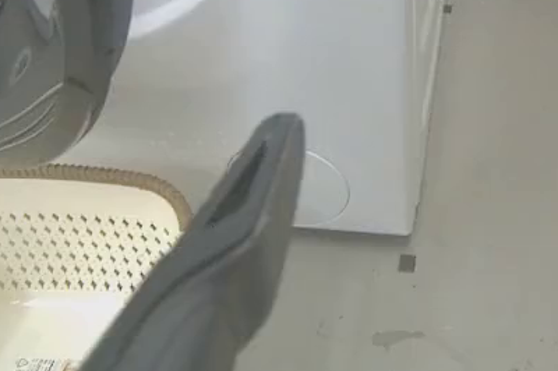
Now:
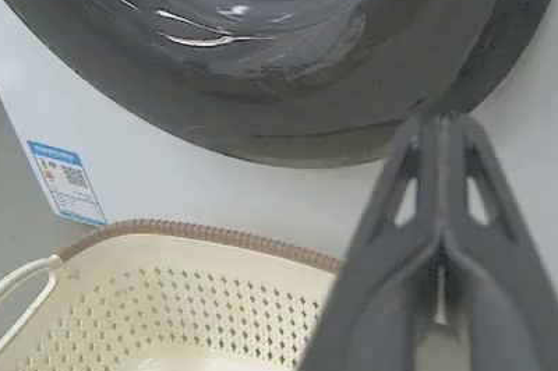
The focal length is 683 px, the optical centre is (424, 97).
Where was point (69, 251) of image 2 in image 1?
out of view
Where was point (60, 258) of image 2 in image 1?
out of view
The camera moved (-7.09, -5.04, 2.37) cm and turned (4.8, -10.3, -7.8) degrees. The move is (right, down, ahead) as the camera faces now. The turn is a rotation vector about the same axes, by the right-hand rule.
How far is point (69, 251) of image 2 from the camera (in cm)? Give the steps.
In image 1: out of view, so can't triangulate
Depth ≈ 57.2 cm
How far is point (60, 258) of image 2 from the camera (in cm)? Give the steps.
In image 1: out of view, so can't triangulate
Depth ≈ 56.6 cm
